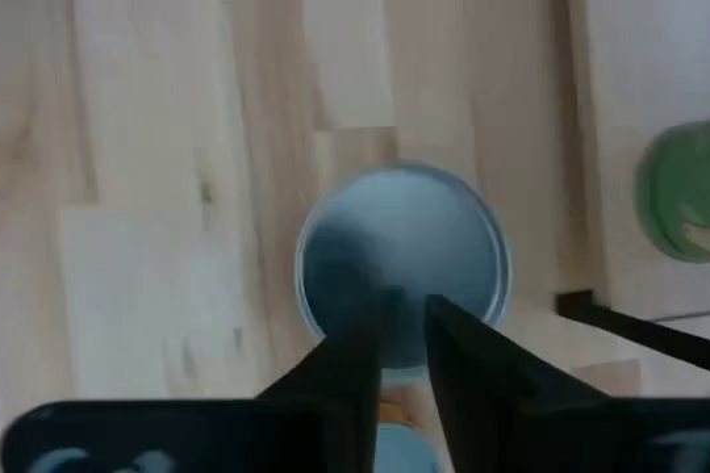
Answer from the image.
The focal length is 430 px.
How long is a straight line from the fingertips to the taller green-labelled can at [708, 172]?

About 14.3cm

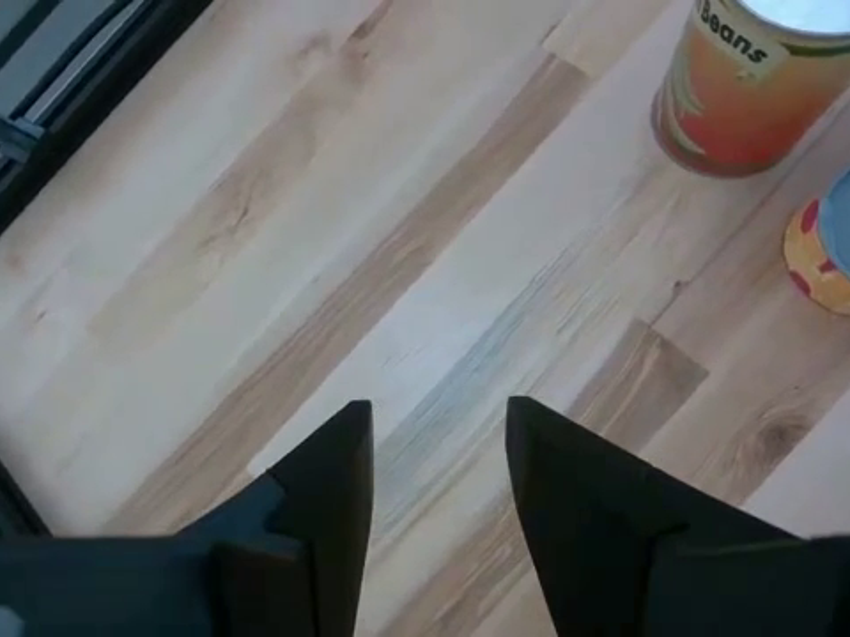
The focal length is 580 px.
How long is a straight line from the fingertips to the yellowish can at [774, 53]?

About 18.6cm

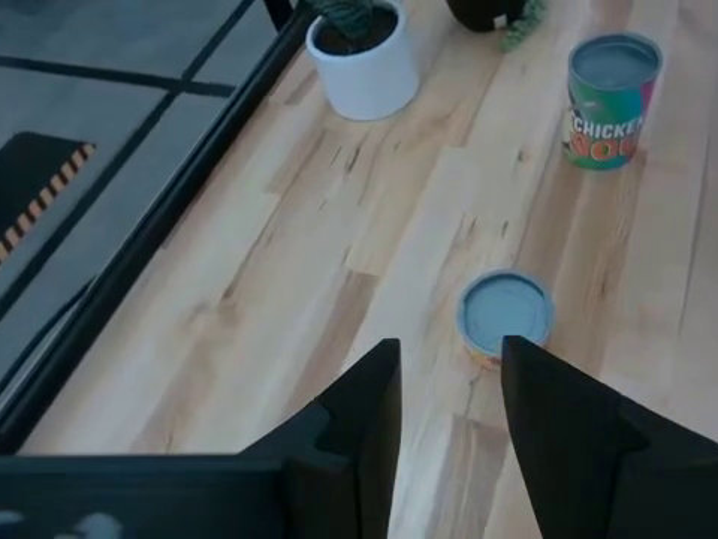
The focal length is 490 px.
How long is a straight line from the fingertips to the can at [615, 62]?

About 34.1cm

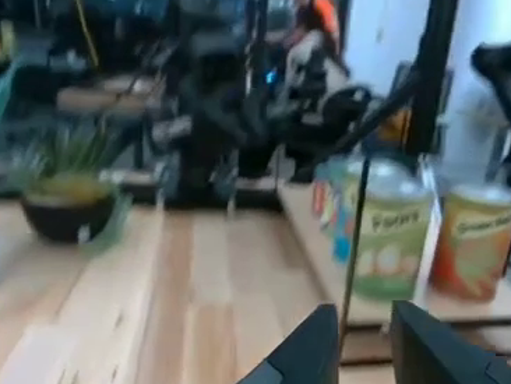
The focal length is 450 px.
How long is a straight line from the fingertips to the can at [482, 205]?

About 32.1cm

